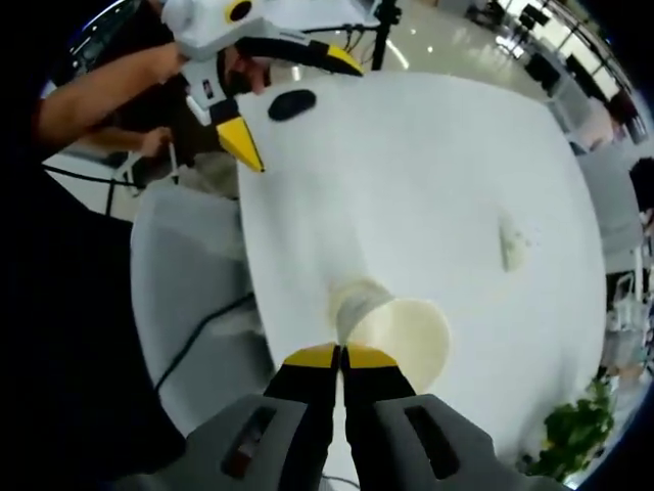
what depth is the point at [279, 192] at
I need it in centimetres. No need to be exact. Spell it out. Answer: thirty-four centimetres
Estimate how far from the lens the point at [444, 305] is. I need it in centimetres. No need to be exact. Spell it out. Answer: thirty-two centimetres
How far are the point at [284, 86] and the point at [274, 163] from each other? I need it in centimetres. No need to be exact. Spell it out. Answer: twenty-two centimetres
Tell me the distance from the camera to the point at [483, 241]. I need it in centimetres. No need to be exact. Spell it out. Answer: thirty-four centimetres
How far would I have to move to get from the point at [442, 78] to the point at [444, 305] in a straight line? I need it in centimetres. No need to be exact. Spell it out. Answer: fifty-eight centimetres
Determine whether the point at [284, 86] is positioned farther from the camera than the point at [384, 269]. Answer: yes
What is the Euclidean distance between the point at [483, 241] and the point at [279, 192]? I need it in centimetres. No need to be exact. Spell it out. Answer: thirty-eight centimetres
